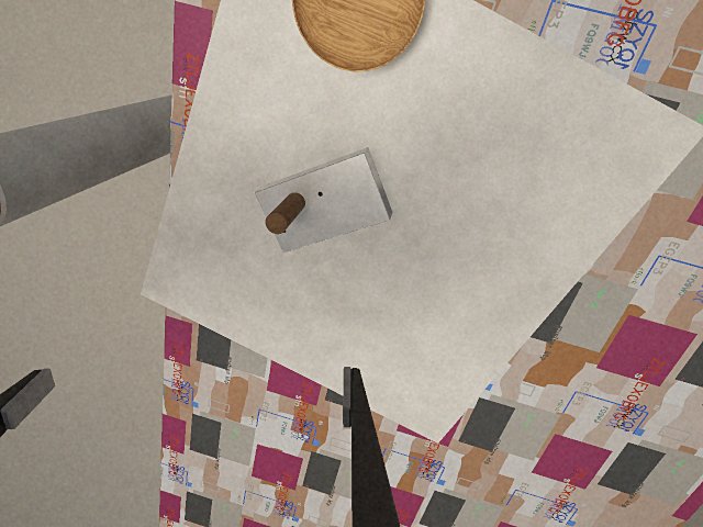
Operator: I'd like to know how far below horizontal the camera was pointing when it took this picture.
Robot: 62°.
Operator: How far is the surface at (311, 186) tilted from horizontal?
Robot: 0°.
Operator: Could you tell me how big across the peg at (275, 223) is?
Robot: 0.7 inches.
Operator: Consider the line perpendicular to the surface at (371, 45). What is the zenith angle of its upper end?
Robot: 29°.
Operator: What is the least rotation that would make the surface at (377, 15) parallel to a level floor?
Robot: 0°.
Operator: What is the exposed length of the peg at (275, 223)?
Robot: 2.1 inches.
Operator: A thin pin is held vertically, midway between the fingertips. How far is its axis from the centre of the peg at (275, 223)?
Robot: 2.4 inches.
